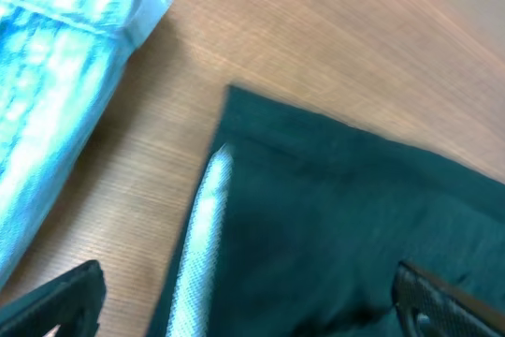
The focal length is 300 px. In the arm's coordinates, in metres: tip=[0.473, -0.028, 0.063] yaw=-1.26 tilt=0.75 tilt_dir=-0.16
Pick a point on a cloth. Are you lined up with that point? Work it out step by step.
Cloth: at (41, 51)
Spot straight below the gripper: (193, 257)
Gap right in the image: about -0.071 m
Gap up in the image: about 0.077 m
Image right, in the arm's axes = (cos(yaw), sin(yaw)) = (cos(-1.26), sin(-1.26)) = (0.306, -0.952)
Image up, in the arm's axes = (-sin(yaw), cos(yaw)) = (0.952, 0.306)
Move = gap right * image right + gap up * image up = -0.071 * (0.306, -0.952) + 0.077 * (0.952, 0.306) = (0.052, 0.091) m
New position = tip + move = (0.473, -0.028) + (0.052, 0.091) = (0.525, 0.063) m
Distance to move = sqrt(0.052^2 + 0.091^2) = 0.105 m
Lined up (within 0.02 m)? 0.105 >= 0.02, so no
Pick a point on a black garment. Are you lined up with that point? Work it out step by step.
Black garment: at (349, 201)
Spot straight below the gripper: (193, 257)
Gap right in the image: about 0.109 m
Gap up in the image: about 0.035 m
Image right, in the arm's axes = (cos(yaw), sin(yaw)) = (cos(-1.26), sin(-1.26)) = (0.306, -0.952)
Image up, in the arm's axes = (-sin(yaw), cos(yaw)) = (0.952, 0.306)
Move = gap right * image right + gap up * image up = 0.109 * (0.306, -0.952) + 0.035 * (0.952, 0.306) = (0.067, -0.093) m
New position = tip + move = (0.473, -0.028) + (0.067, -0.093) = (0.540, -0.121) m
Distance to move = sqrt(0.067^2 + (-0.093)^2) = 0.115 m
Lined up (within 0.02 m)? 0.115 >= 0.02, so no
